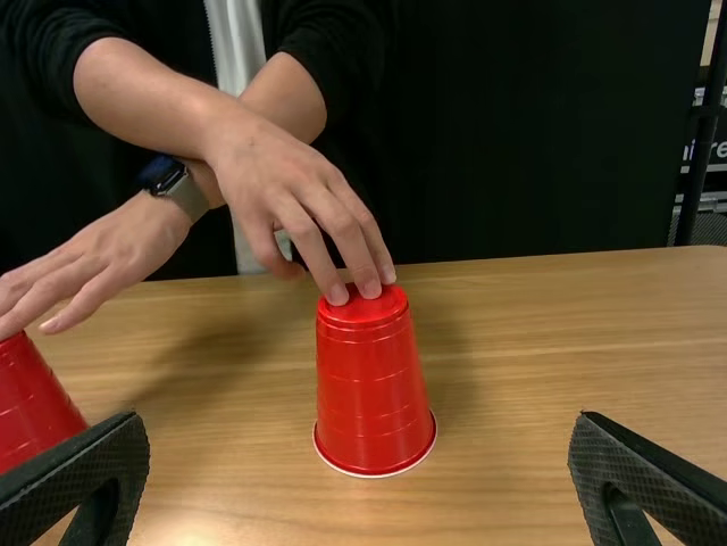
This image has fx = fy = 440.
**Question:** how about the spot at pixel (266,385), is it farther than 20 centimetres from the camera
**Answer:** yes

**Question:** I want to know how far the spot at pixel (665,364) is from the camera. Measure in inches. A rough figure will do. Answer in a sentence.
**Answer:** From where the picture was taken, the spot at pixel (665,364) is about 15 inches away.

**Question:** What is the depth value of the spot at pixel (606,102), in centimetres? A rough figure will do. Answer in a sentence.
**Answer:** The spot at pixel (606,102) sits 57 centimetres from the camera.

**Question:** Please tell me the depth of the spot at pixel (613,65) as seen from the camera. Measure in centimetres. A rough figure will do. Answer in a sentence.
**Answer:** The spot at pixel (613,65) sits 56 centimetres from the camera.

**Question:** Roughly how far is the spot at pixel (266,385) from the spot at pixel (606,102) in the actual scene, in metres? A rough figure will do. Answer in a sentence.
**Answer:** The distance of the spot at pixel (266,385) from the spot at pixel (606,102) is about 0.55 metres.

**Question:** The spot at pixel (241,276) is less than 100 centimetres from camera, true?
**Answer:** yes

